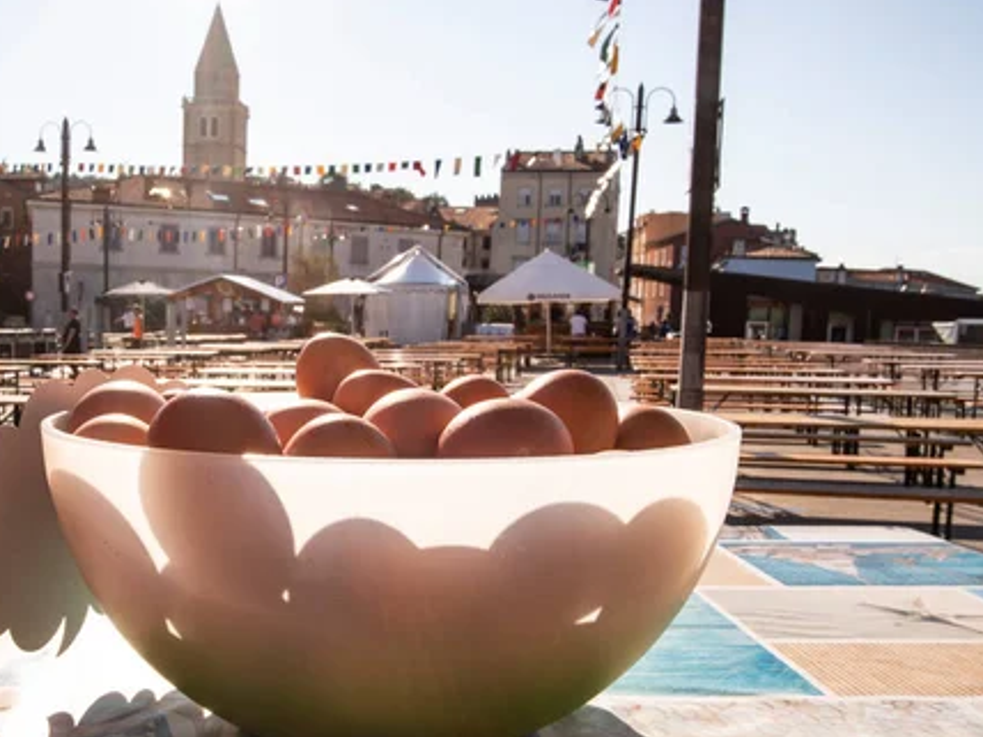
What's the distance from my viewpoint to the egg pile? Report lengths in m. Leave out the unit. 0.562
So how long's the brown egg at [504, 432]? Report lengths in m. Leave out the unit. 0.052
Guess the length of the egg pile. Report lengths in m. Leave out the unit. 0.274
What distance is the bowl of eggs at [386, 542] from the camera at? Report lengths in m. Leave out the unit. 0.441
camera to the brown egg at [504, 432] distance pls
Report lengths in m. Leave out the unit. 0.501
